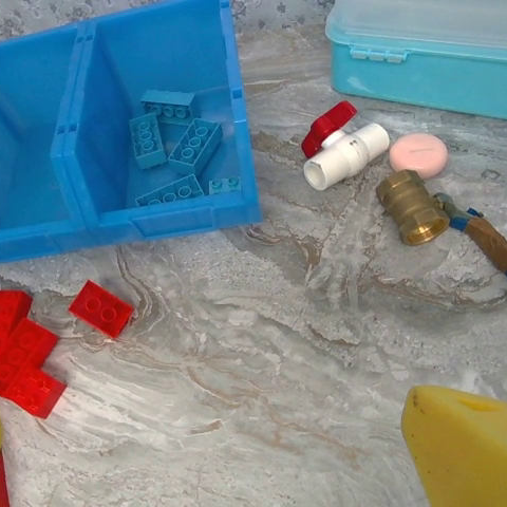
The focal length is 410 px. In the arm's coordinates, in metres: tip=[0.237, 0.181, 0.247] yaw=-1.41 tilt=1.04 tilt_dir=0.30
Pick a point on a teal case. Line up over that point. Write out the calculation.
Teal case: pixel (449, 53)
Going straight down, the gripper lands at: (281, 485)
Gap right in the picture ≈ 0.194 m
Gap up in the picture ≈ 0.322 m
Picture right, in the arm's axes = (cos(yaw), sin(yaw)) = (cos(-1.41), sin(-1.41)) = (0.160, -0.987)
Picture up, in the arm's axes = (-sin(yaw), cos(yaw)) = (0.987, 0.160)
Move = gap right * picture right + gap up * picture up = 0.194 * (0.160, -0.987) + 0.322 * (0.987, 0.160) = (0.349, -0.140) m
Goal = tip + move = (0.237, 0.181) + (0.349, -0.140) = (0.586, 0.041) m
Distance to move = sqrt(0.349^2 + (-0.140)^2) = 0.376 m
Lined up to begin with (within 0.02 m)? 0.376 >= 0.02, so no
